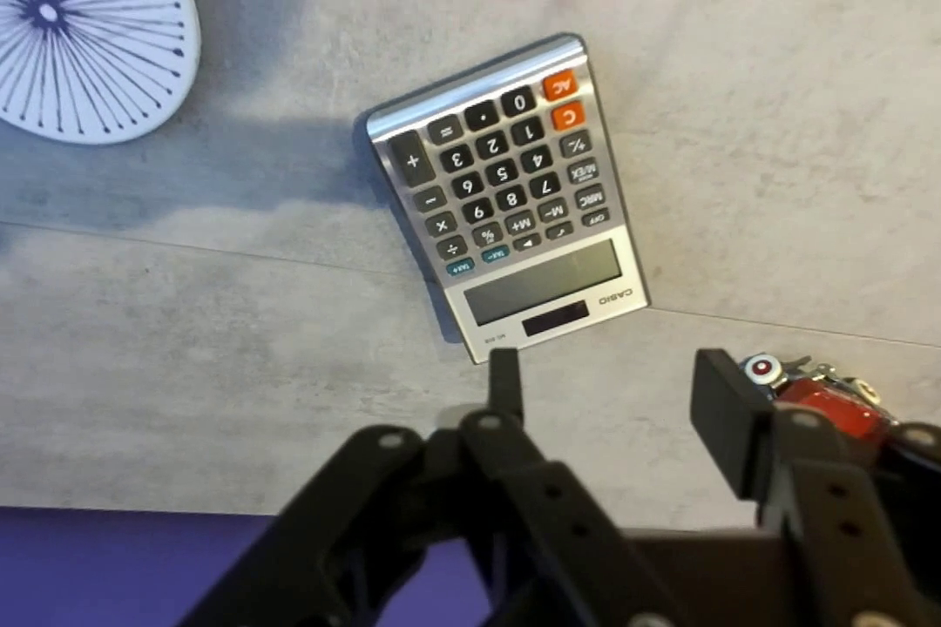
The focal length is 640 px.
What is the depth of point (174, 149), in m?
0.284
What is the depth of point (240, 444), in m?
0.406
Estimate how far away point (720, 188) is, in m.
0.331
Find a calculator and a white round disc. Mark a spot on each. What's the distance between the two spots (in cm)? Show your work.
Calculator: pixel (493, 149), depth: about 28.6 cm
White round disc: pixel (75, 66), depth: about 25.5 cm
Difference across the image: about 16.9 cm
Depth difference = 28.6 - 25.5 = 3.1 cm
Total distance = sqrt(difference across the image^2 + depth difference^2) = sqrt(16.9^2 + 3.1^2) = 17.2 cm
